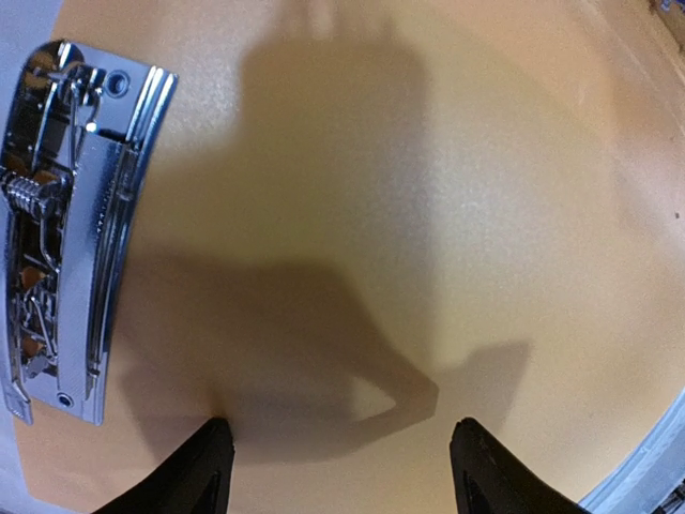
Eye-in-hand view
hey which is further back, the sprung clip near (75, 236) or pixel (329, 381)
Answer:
pixel (329, 381)
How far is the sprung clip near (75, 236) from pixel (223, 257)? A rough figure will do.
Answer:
3 centimeters
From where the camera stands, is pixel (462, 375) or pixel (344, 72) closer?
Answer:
pixel (344, 72)
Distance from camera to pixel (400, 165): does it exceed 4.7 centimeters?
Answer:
yep
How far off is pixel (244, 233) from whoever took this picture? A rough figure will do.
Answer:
7 centimeters
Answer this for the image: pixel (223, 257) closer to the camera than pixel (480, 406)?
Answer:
yep
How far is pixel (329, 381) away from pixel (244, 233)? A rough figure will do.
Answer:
4 centimeters
